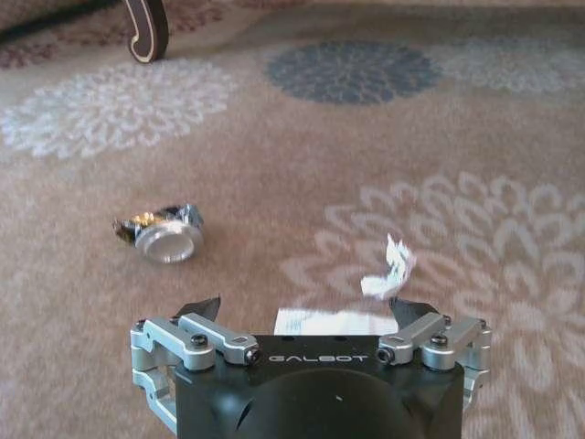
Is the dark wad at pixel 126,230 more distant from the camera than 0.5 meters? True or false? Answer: False.
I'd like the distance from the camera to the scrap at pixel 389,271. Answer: I'd estimate 36.1 centimeters.
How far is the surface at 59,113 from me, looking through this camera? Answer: The surface at 59,113 sits about 68.4 centimeters away.
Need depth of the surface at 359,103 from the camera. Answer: 64.2 centimeters, roughly.
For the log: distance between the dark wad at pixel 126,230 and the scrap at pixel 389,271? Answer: I get 27.1 centimeters.
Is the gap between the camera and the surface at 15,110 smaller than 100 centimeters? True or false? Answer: True.
